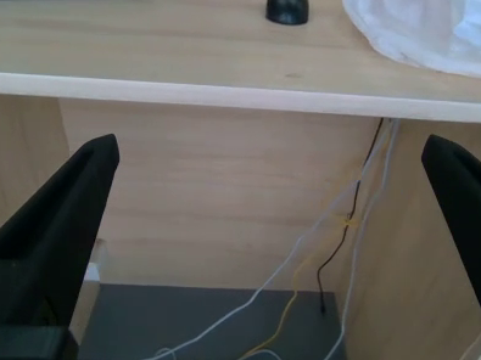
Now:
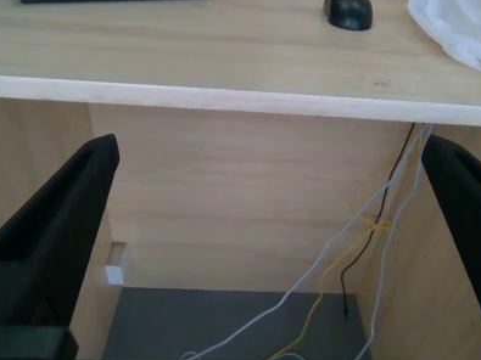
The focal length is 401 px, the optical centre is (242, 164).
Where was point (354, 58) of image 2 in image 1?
[278, 52]
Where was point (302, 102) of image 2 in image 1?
[209, 94]
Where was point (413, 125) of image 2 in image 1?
[380, 122]
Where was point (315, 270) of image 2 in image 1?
[291, 268]
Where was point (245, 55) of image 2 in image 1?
[167, 48]
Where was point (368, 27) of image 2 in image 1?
[304, 21]
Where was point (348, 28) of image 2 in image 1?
[284, 23]
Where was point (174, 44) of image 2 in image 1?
[100, 38]
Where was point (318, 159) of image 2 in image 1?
[287, 157]
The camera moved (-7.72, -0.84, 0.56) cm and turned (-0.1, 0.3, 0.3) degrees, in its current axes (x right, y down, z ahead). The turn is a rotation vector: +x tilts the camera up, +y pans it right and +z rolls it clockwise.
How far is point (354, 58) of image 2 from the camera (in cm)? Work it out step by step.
Same point in image 1: (278, 52)
Lens distortion: small
Corrected for the turn = (278, 52) rotated by (0.1, -0.3, -0.3) degrees = (275, 51)
Disparity in x = 275 − 354 = -79 px
Pixels from centre = 275 − 242 = 33 px
Depth = (focal length × move right − pixels from centre × move ahead) / disparity = (401 × (-7.72) − 33 × 0.56) / (-79) = (-3095.72 − 18.48) / (-79) = -3114.2 / (-79) = 39.4 cm
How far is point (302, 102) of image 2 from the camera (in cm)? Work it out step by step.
Same point in image 1: (209, 94)
Lens distortion: small
Corrected for the turn = (209, 94) rotated by (0.1, -0.3, -0.3) degrees = (207, 93)
Disparity in x = 207 − 302 = -95 px
Pixels from centre = 207 − 242 = -35 px
Depth = (focal length × move right − pixels from centre × move ahead) / disparity = (401 × (-7.72) − (-35) × 0.56) / (-95) = (-3095.72 − (-19.6)) / (-95) = -3076.12 / (-95) = 32.4 cm
